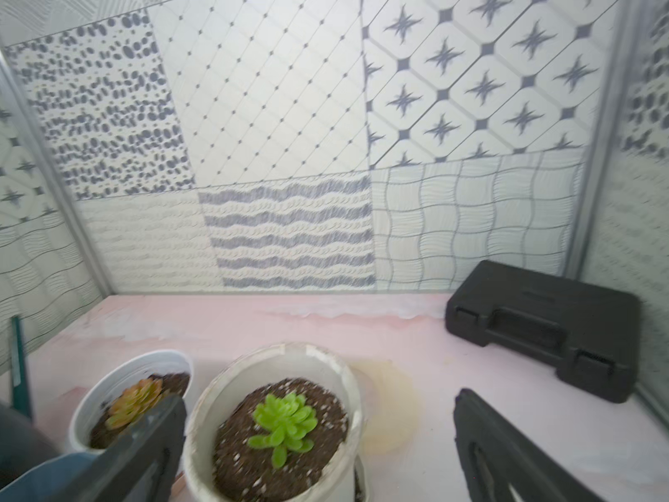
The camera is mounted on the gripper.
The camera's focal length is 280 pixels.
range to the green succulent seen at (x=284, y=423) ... 269 millimetres
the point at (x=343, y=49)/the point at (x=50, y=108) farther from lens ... the point at (x=50, y=108)
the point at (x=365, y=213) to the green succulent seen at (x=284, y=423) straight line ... 443 millimetres
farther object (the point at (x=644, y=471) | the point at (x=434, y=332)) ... the point at (x=434, y=332)
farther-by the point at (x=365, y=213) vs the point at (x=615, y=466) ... 289 millimetres
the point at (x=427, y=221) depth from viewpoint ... 619 millimetres
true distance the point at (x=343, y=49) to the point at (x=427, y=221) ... 355 millimetres
